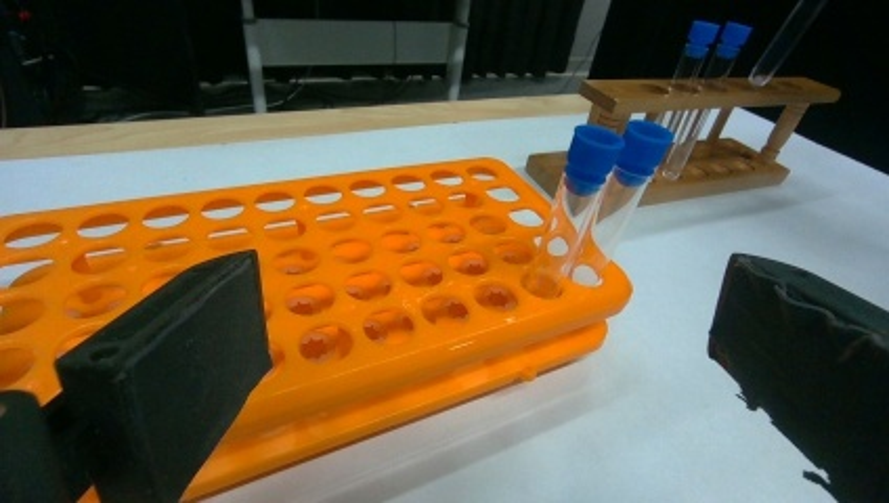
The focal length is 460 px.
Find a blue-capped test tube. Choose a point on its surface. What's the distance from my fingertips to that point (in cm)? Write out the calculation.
Where the fingertips would meet: at (483, 282), depth ≈ 11.4 cm
Blue-capped test tube: at (596, 143), depth ≈ 14.3 cm
Forward = object depth − fingertip depth = 14.3 − 11.4 = 2.9 cm
Right of the fingertips ≈ 3.8 cm
Down from the fingertips ≈ -4.2 cm
Distance = √(forward² + right² + down²) = √(2.9² + 3.8² + (-4.2)²) = 6.4 cm
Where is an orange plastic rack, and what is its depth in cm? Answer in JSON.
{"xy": [409, 325], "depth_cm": 16.6}
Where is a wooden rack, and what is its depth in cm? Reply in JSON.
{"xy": [726, 168], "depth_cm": 39.2}
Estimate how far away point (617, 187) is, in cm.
16.5
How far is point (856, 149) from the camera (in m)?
0.875
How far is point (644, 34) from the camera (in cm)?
130.8
